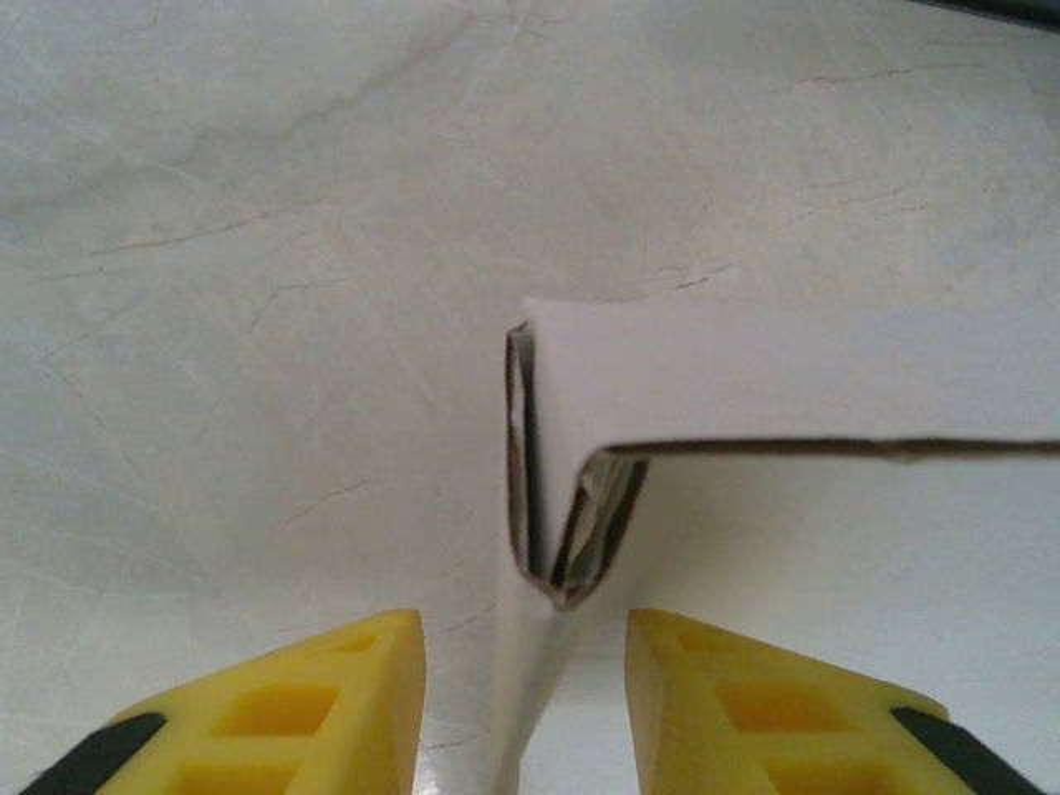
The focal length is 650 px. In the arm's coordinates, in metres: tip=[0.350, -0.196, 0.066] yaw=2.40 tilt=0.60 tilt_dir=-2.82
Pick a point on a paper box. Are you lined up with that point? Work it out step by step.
Paper box: at (825, 484)
Where the gripper would land, going straight down: (455, 580)
Gap right in the picture ~ 0.094 m
Gap up in the picture ~ 0.017 m
Picture right, in the arm's axes = (cos(yaw), sin(yaw)) = (cos(2.40), sin(2.40)) = (-0.737, 0.675)
Picture up, in the arm's axes = (-sin(yaw), cos(yaw)) = (-0.675, -0.737)
Move = gap right * picture right + gap up * picture up = 0.094 * (-0.737, 0.675) + 0.017 * (-0.675, -0.737) = (-0.081, 0.051) m
New position = tip + move = (0.350, -0.196) + (-0.081, 0.051) = (0.269, -0.145) m
Length of the move = sqrt((-0.081)**2 + 0.051**2) = 0.096 m
Lined up (within 0.02 m)? 0.096 >= 0.02, so no
